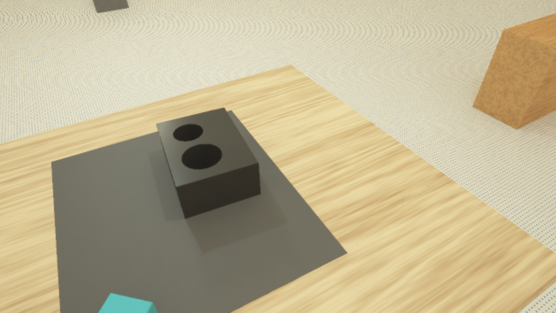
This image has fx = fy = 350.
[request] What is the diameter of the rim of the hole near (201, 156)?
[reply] 4.5 cm
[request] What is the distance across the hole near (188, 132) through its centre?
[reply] 3.6 cm
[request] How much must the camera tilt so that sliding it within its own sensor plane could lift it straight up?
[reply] 40°
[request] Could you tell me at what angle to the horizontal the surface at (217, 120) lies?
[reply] 0°
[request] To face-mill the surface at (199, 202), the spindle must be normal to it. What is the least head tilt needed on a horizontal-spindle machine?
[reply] 0°
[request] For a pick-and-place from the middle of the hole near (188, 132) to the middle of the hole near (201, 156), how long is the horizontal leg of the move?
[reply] 5.1 cm
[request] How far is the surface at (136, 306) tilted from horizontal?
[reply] 0°
